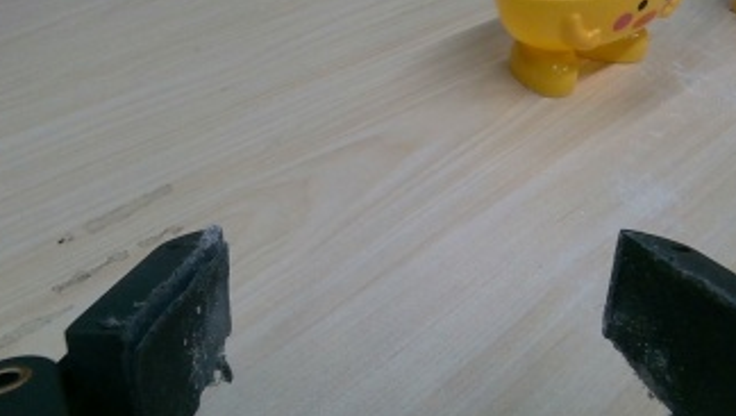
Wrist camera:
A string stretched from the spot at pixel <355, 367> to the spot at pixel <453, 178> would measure 10.4 cm.
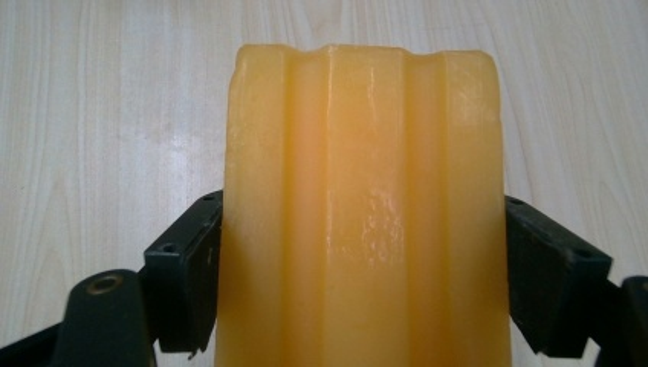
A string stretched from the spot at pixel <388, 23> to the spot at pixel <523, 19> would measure 10.3 cm.
